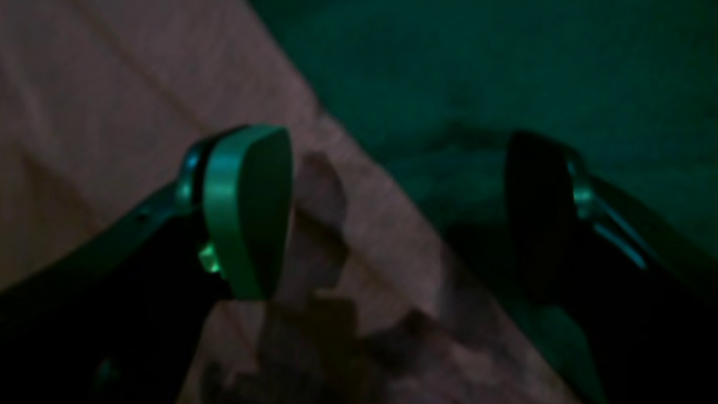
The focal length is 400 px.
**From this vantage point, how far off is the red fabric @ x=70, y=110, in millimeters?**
I'd estimate 159 millimeters.

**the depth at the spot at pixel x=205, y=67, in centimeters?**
That's 14.9 centimeters.

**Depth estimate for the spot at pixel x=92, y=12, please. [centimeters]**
15.6 centimeters.

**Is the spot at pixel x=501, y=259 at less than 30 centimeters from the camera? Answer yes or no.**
Yes

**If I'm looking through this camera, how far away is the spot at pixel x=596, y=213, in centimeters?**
I'd say 7.0 centimeters.

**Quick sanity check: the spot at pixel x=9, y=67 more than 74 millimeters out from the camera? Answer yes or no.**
Yes

